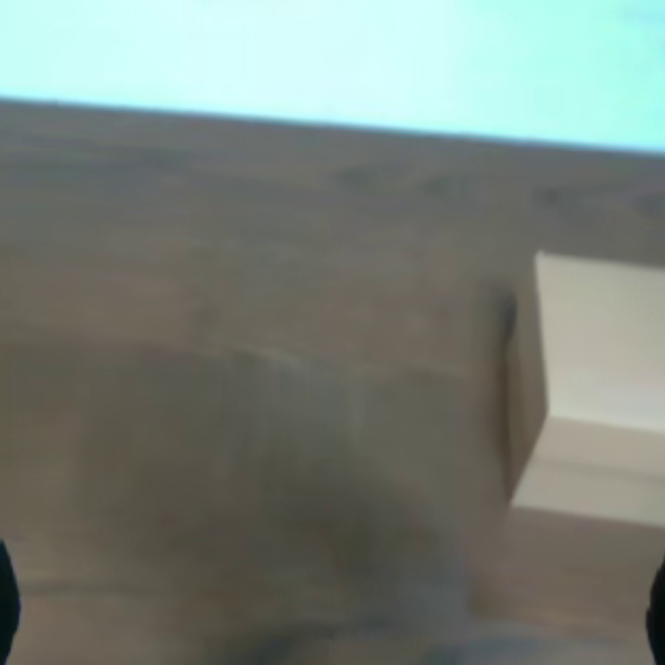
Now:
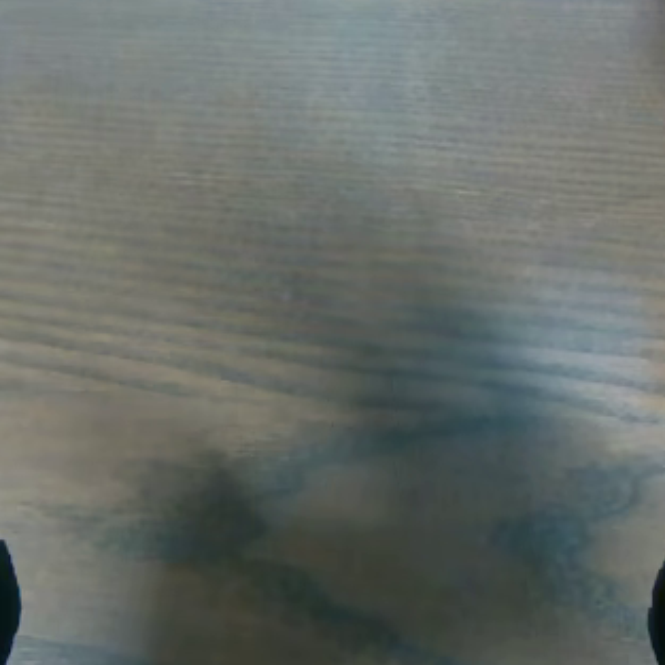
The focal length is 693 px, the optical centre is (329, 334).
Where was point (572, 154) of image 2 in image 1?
[437, 476]
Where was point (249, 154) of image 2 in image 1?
[267, 466]
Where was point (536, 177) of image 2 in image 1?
[417, 488]
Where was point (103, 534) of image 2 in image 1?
out of view
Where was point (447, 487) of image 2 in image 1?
[361, 656]
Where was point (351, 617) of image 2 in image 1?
out of view
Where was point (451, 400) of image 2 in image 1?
[366, 610]
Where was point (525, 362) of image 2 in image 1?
[405, 591]
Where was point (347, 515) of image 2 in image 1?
out of view
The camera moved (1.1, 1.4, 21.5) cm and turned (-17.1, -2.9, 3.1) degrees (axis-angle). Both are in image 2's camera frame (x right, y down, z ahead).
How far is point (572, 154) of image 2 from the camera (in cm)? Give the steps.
Same point in image 1: (437, 476)
Lens distortion: small
Corrected for the turn = (437, 476) rotated by (17.1, 2.9, -3.1) degrees = (474, 260)
Shift in y = 260 - 154 = 106 px
Pixels from centre = 260 - 334 = -74 px
Depth = (focal length * move down - pixels from centre * move ahead) / shift = (693 * 1.4 - (-74) * 21.5) / 106 = (970.2 - (-1591)) / 106 = 2561.2 / 106 = 24.2 cm
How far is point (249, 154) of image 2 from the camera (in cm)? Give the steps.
Same point in image 1: (267, 466)
Lens distortion: small
Corrected for the turn = (267, 466) rotated by (17.1, 2.9, -3.1) degrees = (305, 259)
Shift in y = 259 - 154 = 105 px
Pixels from centre = 259 - 334 = -75 px
Depth = (focal length * move down - pixels from centre * move ahead) / shift = (693 * 1.4 - (-75) * 21.5) / 105 = (970.2 - (-1612.5)) / 105 = 2582.7 / 105 = 24.6 cm
